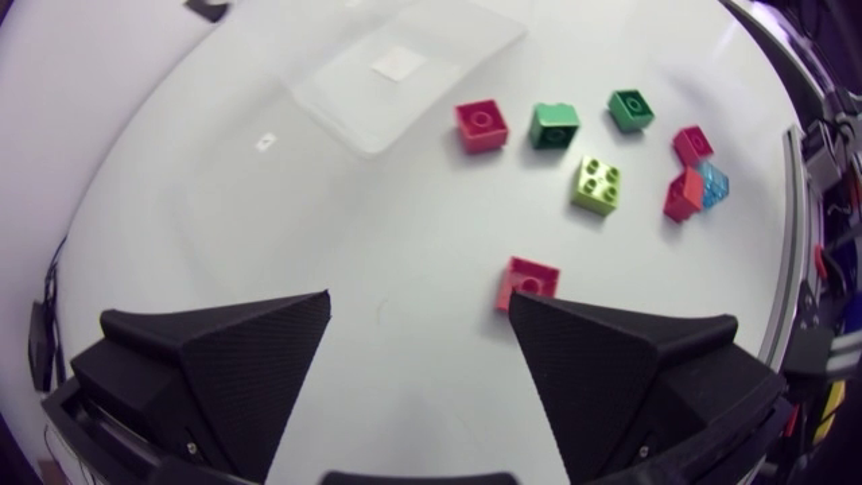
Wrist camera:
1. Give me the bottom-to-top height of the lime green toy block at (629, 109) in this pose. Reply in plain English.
In this pose, the height of the lime green toy block at (629, 109) is 22 mm.
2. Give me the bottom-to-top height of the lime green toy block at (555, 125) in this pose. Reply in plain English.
The lime green toy block at (555, 125) stands 32 mm high.
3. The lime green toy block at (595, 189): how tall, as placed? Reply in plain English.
As it sits, the lime green toy block at (595, 189) is 23 mm tall.
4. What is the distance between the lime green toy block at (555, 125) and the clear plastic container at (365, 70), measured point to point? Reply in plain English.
From the lime green toy block at (555, 125) to the clear plastic container at (365, 70) it is 184 mm.
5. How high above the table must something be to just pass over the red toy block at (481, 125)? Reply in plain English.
Measured up from the table, the highest point of the red toy block at (481, 125) is at 23 mm.
